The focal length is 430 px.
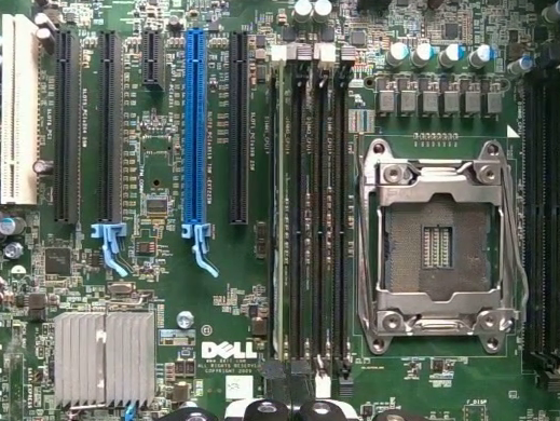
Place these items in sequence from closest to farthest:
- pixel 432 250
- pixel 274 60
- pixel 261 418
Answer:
pixel 261 418
pixel 274 60
pixel 432 250

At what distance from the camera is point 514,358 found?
21.1cm

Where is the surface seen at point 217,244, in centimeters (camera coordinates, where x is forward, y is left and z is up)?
(20.4, 3.0, -1.6)

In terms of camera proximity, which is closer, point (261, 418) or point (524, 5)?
point (261, 418)

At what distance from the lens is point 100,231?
0.19m

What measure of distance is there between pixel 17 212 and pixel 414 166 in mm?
191

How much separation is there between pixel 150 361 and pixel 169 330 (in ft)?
0.05

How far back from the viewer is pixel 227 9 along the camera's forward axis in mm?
206

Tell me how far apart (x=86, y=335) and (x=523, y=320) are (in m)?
0.21

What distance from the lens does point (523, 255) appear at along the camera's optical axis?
21.1 cm

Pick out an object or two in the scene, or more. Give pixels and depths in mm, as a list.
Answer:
- CPU socket [440, 245]: 208 mm

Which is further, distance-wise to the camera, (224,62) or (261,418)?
(224,62)

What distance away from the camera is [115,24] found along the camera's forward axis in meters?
0.20

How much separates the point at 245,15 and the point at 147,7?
4.8 centimetres

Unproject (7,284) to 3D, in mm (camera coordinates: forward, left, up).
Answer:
(198, 132, -36)

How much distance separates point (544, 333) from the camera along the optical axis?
0.691 feet

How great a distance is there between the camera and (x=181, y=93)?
0.20 m

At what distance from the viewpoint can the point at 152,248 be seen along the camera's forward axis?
201 millimetres
